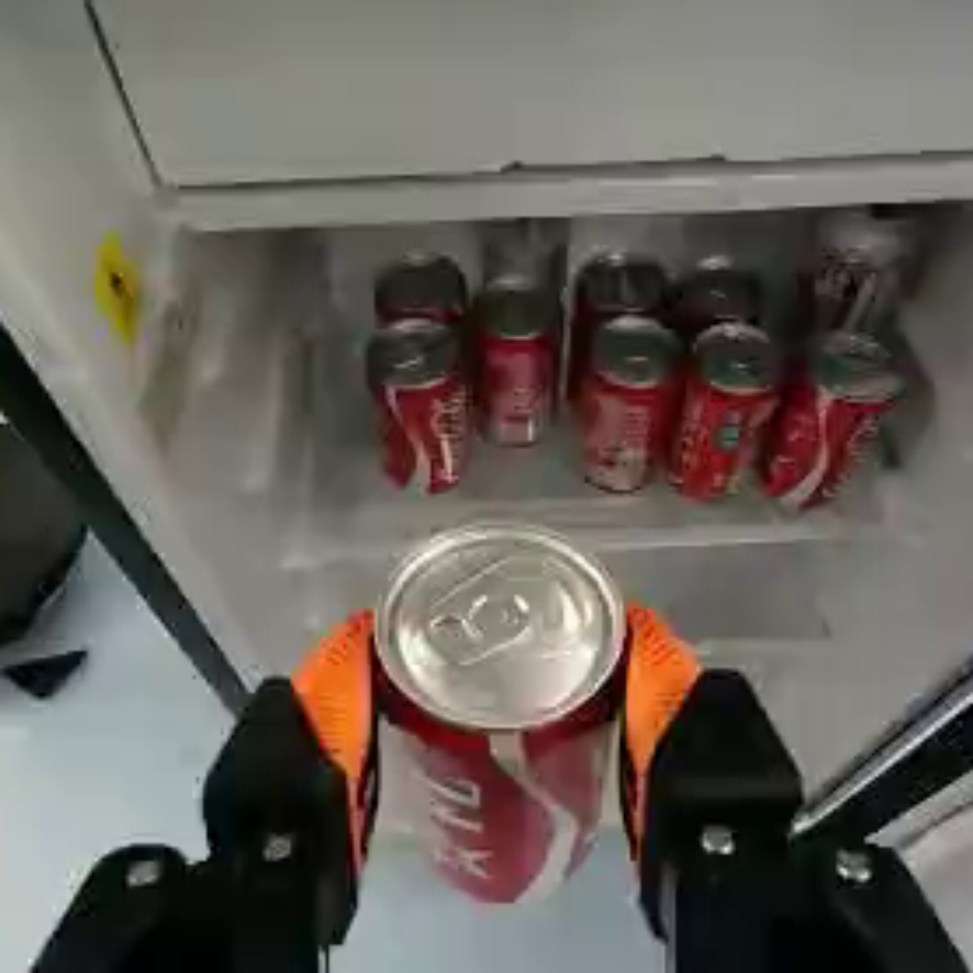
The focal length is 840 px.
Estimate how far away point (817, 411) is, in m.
0.437
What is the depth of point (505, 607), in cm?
19.2
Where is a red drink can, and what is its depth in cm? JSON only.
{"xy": [414, 365], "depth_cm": 44.9}
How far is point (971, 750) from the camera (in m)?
0.468
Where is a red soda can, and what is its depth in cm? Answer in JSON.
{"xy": [733, 362], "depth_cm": 43.8}
